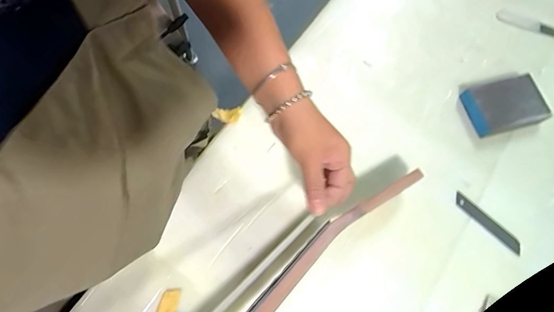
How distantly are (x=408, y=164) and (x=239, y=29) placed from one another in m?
0.28

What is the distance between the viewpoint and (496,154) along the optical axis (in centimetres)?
45.8

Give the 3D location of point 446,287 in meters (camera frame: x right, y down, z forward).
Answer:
(0.203, 0.157, 0.405)

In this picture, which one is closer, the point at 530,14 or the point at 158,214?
the point at 158,214

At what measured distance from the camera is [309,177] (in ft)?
1.08

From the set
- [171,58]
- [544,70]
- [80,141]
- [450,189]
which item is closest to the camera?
[80,141]

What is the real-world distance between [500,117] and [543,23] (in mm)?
201

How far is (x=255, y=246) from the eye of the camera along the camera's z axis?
15.85 inches

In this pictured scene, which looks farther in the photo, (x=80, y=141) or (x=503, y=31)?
(x=503, y=31)

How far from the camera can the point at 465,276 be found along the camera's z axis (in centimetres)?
40.8

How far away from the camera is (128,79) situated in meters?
0.16

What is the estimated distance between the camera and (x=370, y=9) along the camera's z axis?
0.54 metres

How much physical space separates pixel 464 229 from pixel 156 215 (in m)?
0.37

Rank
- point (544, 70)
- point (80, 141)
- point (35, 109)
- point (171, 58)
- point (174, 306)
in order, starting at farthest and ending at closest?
point (544, 70) → point (174, 306) → point (171, 58) → point (80, 141) → point (35, 109)

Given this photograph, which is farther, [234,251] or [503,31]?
[503,31]

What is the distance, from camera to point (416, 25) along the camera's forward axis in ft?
1.72

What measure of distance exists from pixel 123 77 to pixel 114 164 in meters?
0.05

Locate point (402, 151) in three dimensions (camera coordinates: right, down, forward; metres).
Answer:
(0.170, -0.006, 0.455)

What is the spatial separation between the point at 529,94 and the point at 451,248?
0.24 m

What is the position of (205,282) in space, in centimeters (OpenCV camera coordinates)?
(-8.2, 14.5, 38.9)

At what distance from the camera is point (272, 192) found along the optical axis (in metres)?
0.42

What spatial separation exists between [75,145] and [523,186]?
20.35 inches

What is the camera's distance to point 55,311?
436 millimetres
